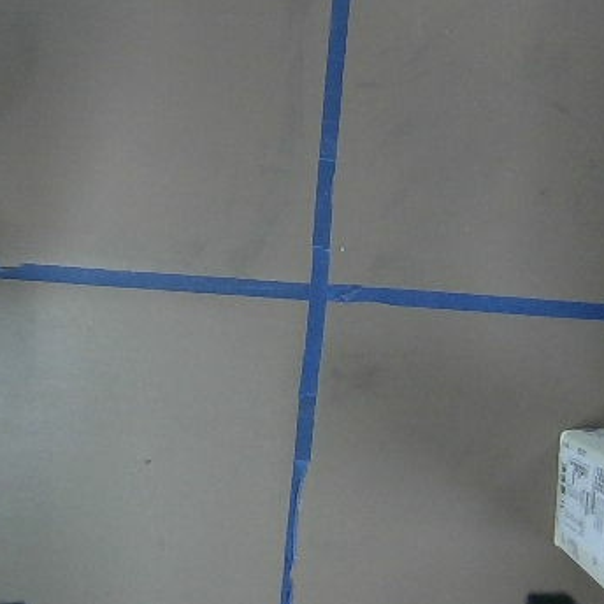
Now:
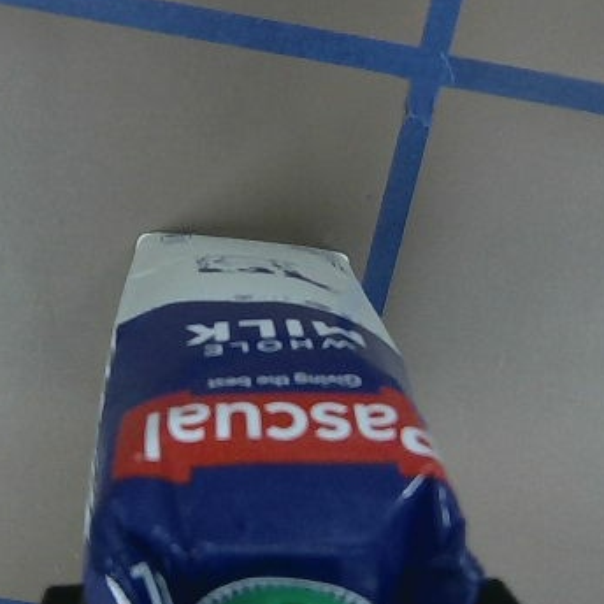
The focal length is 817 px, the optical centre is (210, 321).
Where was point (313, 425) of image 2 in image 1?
out of view
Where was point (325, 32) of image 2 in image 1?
out of view
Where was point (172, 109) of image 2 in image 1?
[578, 358]
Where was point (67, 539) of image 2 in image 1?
out of view
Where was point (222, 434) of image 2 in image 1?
out of view
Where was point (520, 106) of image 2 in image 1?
out of view
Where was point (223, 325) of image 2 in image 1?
out of view
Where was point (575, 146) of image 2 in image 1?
out of view
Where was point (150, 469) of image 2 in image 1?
out of view
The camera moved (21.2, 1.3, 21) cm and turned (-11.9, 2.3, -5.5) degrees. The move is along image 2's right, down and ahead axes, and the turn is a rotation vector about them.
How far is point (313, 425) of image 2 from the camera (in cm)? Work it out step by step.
In image 1: out of view, so can't triangulate
Estimated depth ≈ 13.3 cm
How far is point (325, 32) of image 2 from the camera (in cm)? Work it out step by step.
In image 1: out of view, so can't triangulate
Estimated depth ≈ 26.9 cm
